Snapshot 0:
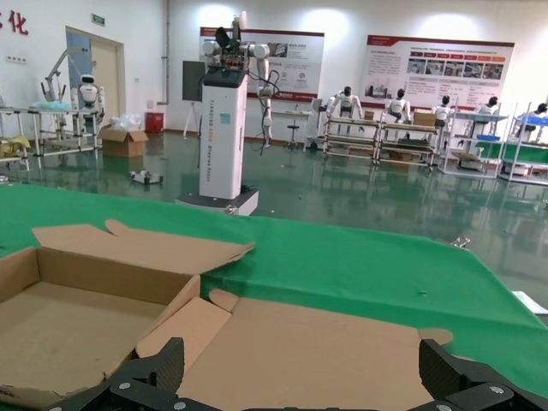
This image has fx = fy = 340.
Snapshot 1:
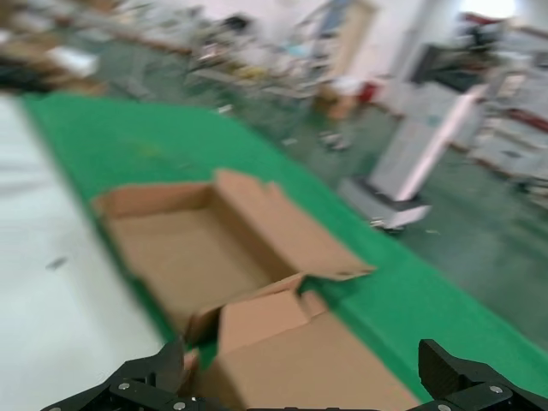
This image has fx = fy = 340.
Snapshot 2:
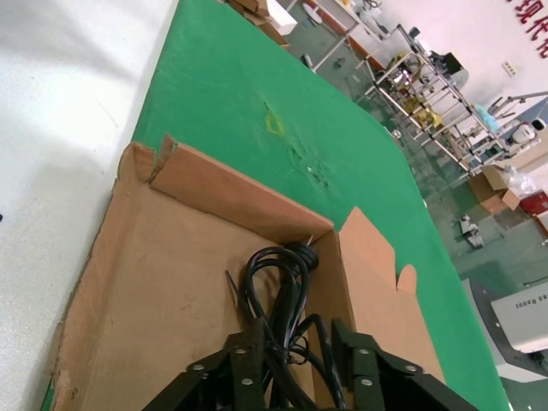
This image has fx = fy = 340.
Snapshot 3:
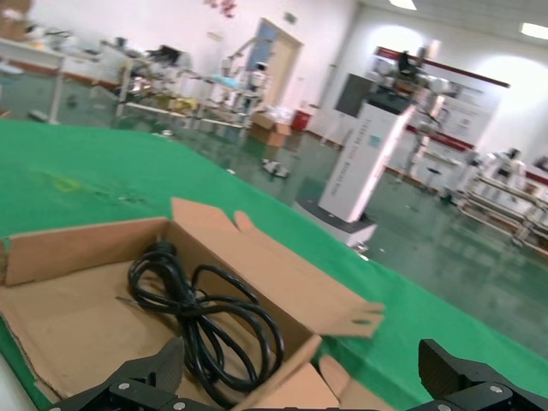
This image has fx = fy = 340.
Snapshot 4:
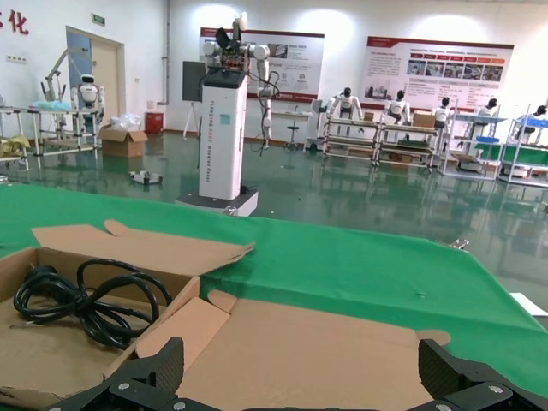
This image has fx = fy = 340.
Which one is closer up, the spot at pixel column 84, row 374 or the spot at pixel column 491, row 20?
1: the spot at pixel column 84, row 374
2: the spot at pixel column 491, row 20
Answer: 1: the spot at pixel column 84, row 374
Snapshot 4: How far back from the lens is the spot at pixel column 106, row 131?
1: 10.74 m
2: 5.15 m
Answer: 2: 5.15 m
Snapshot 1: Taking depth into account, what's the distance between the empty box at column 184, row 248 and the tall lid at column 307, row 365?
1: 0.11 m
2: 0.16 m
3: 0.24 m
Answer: 3: 0.24 m
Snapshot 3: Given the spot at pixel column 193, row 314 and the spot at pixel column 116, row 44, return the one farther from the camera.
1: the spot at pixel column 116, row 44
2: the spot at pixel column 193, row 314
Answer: 1: the spot at pixel column 116, row 44
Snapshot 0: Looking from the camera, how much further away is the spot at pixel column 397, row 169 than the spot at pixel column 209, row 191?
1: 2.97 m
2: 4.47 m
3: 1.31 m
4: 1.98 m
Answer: 1: 2.97 m
